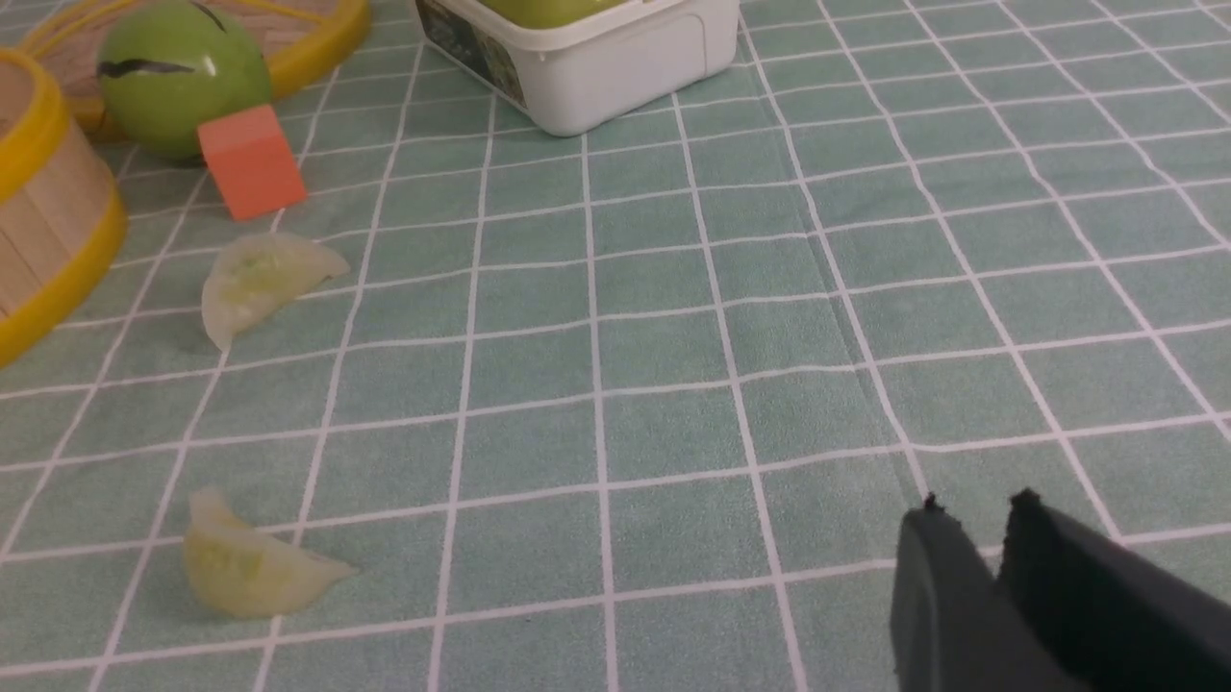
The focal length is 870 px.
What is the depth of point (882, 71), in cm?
44.9
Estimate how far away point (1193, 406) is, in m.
0.28
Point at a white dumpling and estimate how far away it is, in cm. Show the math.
Position in the image: (271, 265)
Endpoints: (202, 313), (313, 242)
Apparent size = √((313 − 202)² + (313 − 242)²) = 132 px
Real size ≈ 5.3 cm
Depth = focal length × real size / apparent size = 870 × 5.3 / 132 = 34.9 cm
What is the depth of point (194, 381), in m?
0.33
